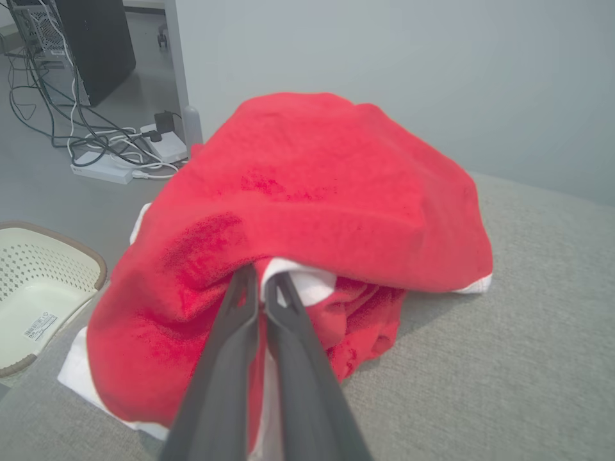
Does the spot at pixel [471, 252] lie farther from the camera than the spot at pixel [522, 150]?
Answer: no
How far is the spot at pixel [522, 150] to the spot at pixel [383, 294]?
Answer: 56.2 cm
Please estimate how far the spot at pixel [471, 252] lies from the spot at pixel [610, 196].
Answer: 58.7 cm
Checking: how far is the spot at pixel [139, 63] from my camera right now?
Answer: 165.9 cm
Could you estimate how far the spot at pixel [610, 196] is from the camera?
Answer: 59.0 cm
